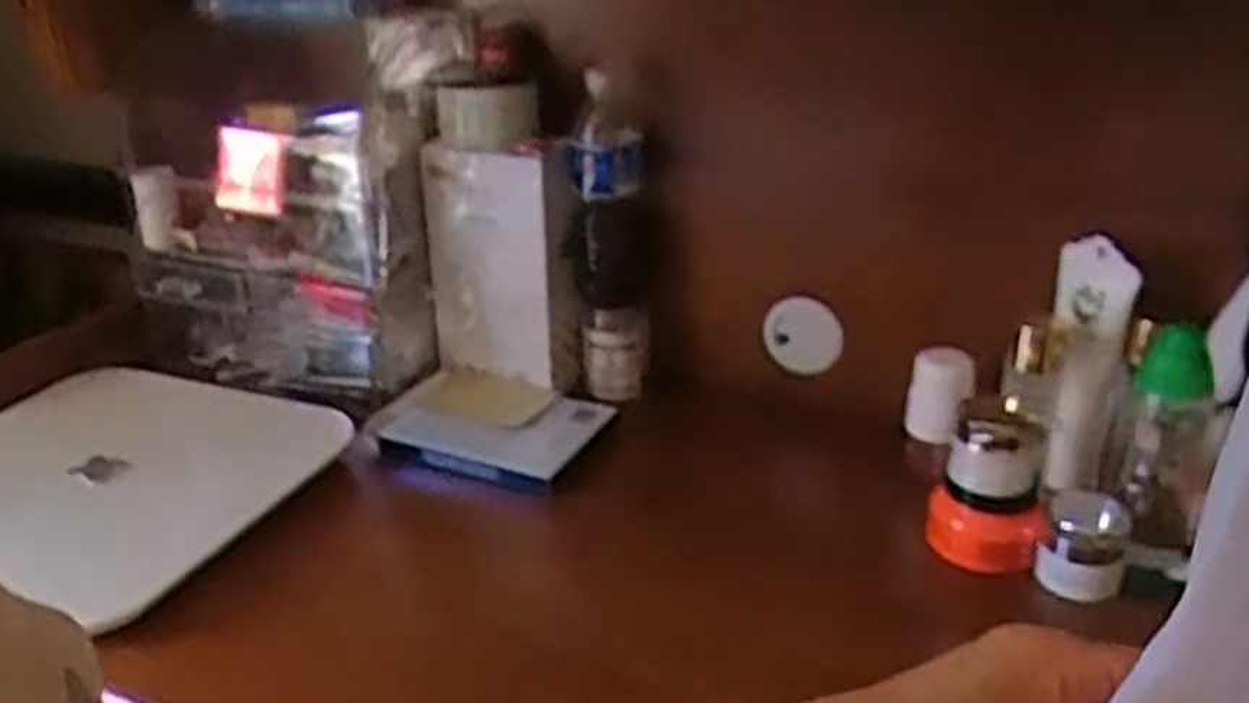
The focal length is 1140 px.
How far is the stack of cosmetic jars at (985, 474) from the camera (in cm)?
90.4
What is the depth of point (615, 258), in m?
1.038
